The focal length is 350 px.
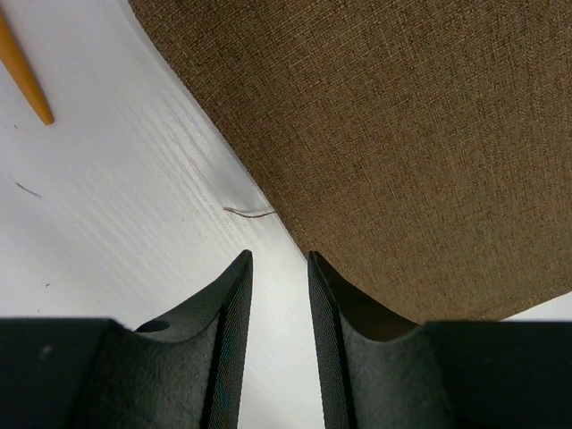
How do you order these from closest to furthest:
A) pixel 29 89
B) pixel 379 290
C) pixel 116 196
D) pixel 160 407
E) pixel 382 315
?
pixel 160 407 < pixel 382 315 < pixel 29 89 < pixel 116 196 < pixel 379 290

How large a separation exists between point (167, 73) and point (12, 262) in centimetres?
12.6

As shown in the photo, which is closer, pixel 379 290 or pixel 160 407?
pixel 160 407

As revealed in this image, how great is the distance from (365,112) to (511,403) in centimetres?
13.2

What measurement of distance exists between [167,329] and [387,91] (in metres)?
0.122

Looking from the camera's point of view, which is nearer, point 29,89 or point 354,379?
point 354,379

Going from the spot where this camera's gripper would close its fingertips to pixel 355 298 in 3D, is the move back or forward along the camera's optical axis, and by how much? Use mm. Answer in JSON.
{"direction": "back", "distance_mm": 54}

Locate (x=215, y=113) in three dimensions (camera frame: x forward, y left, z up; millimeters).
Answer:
(143, 29, 42)

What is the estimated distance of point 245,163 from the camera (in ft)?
0.508

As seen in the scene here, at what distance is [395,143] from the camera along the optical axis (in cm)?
15.4

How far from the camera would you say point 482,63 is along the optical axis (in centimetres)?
13.9

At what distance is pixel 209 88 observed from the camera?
0.137 meters

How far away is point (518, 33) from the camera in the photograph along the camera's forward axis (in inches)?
5.28

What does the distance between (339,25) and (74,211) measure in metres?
0.140

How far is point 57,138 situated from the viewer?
143 millimetres

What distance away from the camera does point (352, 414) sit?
0.223ft

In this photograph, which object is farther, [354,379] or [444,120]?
[444,120]

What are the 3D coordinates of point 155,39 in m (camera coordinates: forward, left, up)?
(0.127, 0.048, 0.065)

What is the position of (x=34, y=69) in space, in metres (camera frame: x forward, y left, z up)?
(0.129, 0.094, 0.055)

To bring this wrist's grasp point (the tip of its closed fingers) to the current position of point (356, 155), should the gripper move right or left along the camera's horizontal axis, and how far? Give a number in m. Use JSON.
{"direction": "right", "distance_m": 0.034}

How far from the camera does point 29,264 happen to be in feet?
0.571

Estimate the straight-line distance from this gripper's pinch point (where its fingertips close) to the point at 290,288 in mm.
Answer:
52

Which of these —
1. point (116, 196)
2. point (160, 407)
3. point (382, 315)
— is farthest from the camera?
point (116, 196)

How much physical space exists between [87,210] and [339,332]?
138 mm

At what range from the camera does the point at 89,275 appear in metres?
0.180

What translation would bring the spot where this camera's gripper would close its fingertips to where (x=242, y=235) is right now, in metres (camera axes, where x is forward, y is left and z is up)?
(0.026, 0.019, 0.009)

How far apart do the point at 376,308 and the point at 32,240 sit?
0.544 feet
